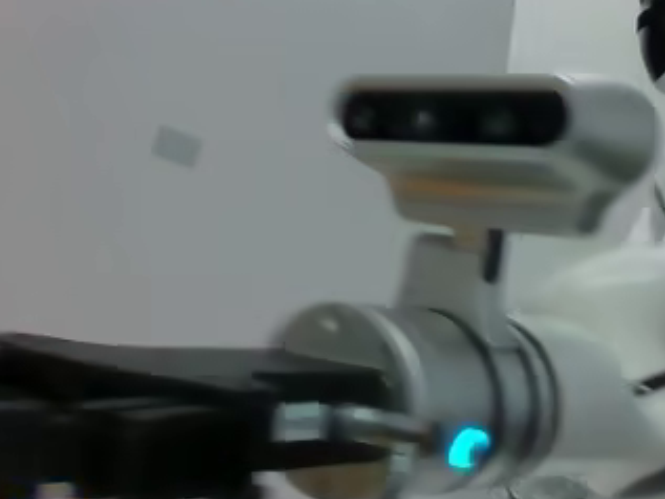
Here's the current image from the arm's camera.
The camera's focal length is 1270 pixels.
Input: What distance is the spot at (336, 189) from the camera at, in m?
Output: 0.822 m.
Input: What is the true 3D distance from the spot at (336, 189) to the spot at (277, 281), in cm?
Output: Roughly 7.1 cm.
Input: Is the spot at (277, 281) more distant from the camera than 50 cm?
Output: Yes.
